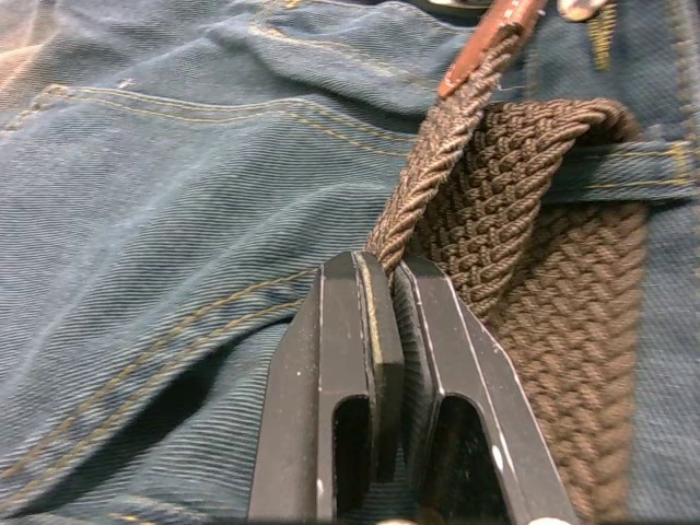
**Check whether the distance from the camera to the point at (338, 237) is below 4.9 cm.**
No

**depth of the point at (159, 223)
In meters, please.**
About 0.108 m

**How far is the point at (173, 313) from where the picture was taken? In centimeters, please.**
About 9.3 cm

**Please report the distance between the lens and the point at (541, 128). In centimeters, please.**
About 9.1 cm

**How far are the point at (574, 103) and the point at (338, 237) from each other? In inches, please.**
About 2.4 in

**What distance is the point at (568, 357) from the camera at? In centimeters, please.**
About 8.6 cm

